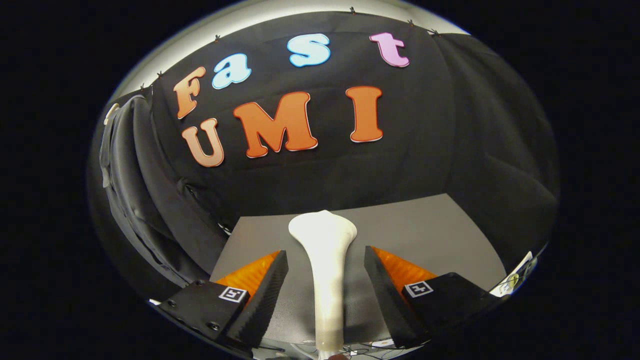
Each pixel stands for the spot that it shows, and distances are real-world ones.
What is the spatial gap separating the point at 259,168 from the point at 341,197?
0.522 metres

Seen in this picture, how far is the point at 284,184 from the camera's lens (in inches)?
36.47

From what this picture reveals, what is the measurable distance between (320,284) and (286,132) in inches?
29.83

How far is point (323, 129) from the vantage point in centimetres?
76.9

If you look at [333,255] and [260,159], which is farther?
[260,159]

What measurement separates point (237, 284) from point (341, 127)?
815 millimetres

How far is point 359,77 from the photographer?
614mm

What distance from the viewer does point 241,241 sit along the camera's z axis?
310 mm

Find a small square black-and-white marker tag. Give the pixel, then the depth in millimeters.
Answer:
(233,294), 62 millimeters

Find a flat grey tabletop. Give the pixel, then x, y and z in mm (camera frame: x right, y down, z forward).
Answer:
(430, 235), at (218, 115, 271)

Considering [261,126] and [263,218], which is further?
[261,126]

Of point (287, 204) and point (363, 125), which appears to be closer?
point (363, 125)

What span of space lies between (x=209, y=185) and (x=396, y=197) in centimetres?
124.3

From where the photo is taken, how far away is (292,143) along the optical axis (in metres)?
0.798

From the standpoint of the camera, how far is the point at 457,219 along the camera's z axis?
28.3 cm

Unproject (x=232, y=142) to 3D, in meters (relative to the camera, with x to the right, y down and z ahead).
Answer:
(-0.496, -0.275, 0.757)

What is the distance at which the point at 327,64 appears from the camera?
569mm

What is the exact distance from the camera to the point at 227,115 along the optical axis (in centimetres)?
67.0

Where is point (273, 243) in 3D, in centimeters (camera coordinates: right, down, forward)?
(-10.3, 13.3, 30.6)
